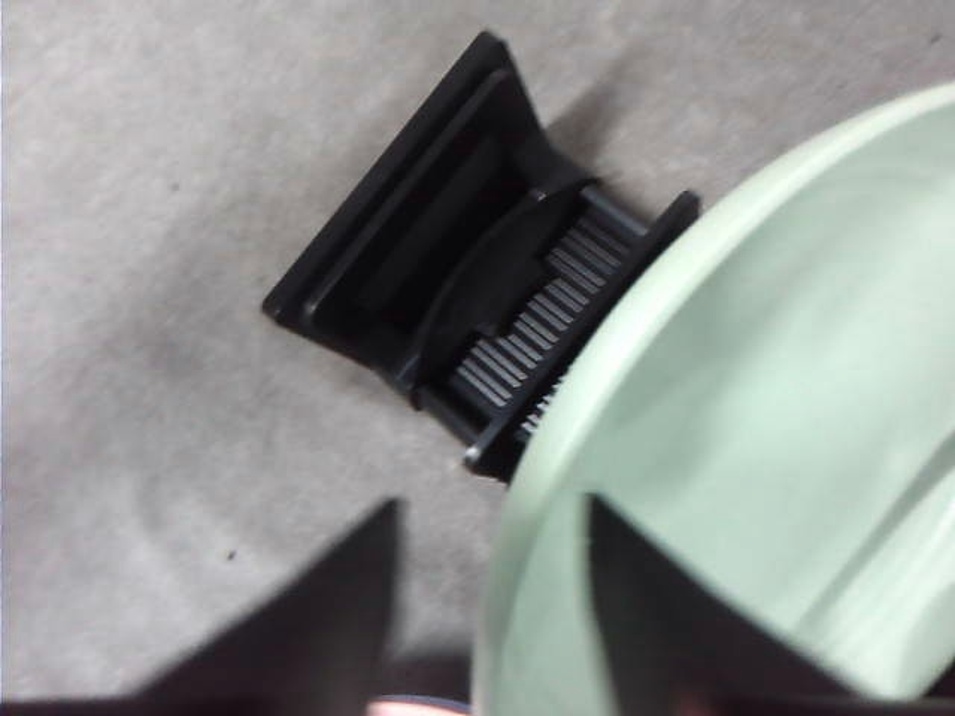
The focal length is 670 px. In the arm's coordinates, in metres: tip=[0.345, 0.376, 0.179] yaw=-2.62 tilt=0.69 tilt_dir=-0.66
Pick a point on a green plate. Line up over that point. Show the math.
Green plate: at (746, 449)
Where the gripper would land: (598, 527)
Gap right in the image ≈ 0.047 m
Gap up in the image ≈ 0.017 m
Image right, in the arm's axes = (cos(yaw), sin(yaw)) = (cos(-2.62), sin(-2.62)) = (-0.867, -0.498)
Image up, in the arm's axes = (-sin(yaw), cos(yaw)) = (0.498, -0.867)
Move = gap right × image right + gap up × image up = 0.047 × (-0.867, -0.498) + 0.017 × (0.498, -0.867) = (-0.032, -0.038) m
New position = tip + move = (0.345, 0.376) + (-0.032, -0.038) = (0.313, 0.338) m
Length of the move = √((-0.032)² + (-0.038)²) = 0.050 m
Lined up before moving (within 0.02 m)? 0.050 ≥ 0.02, so no
